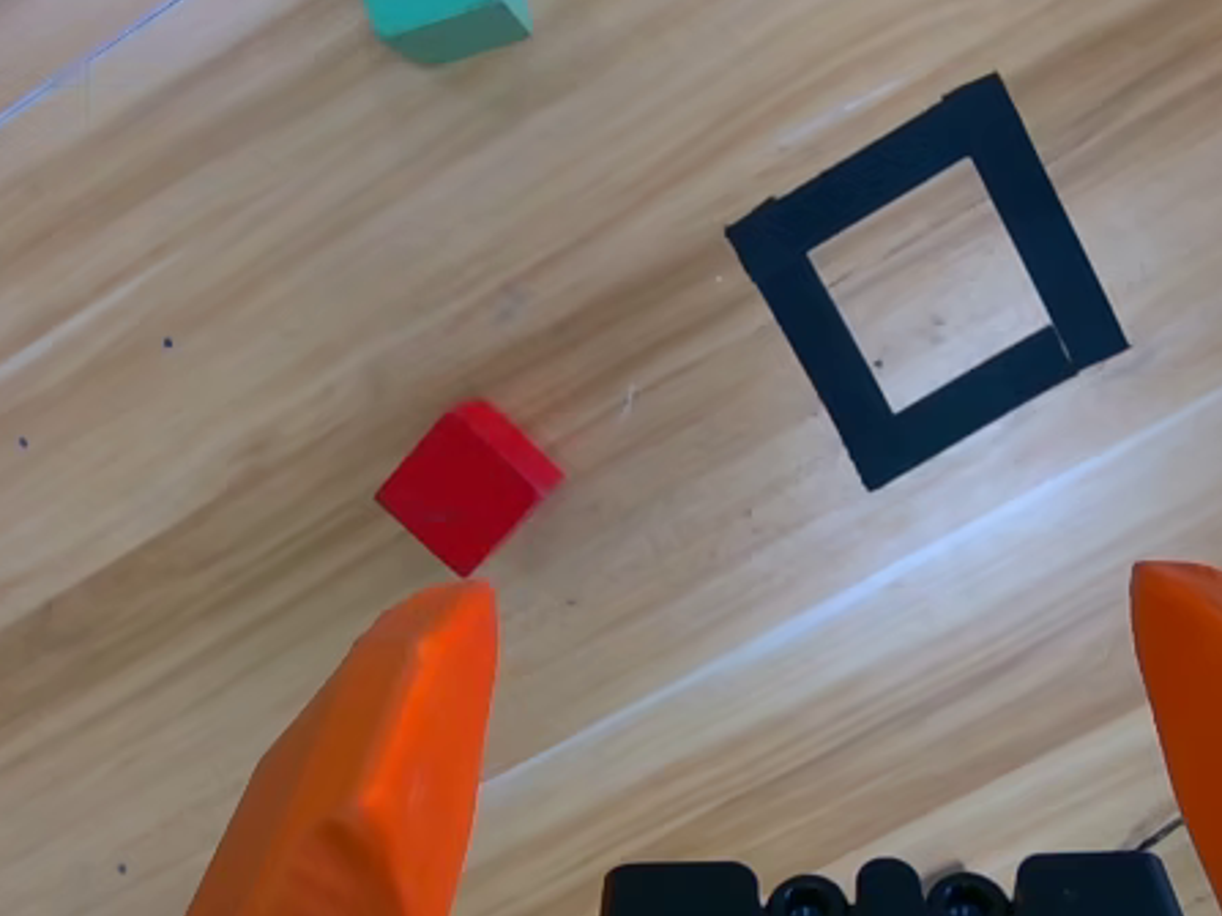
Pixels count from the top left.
The red cube @ (x=474, y=474) is approximately five centimetres in width.
The red cube @ (x=474, y=474) appears at a camera distance of thirty-four centimetres.
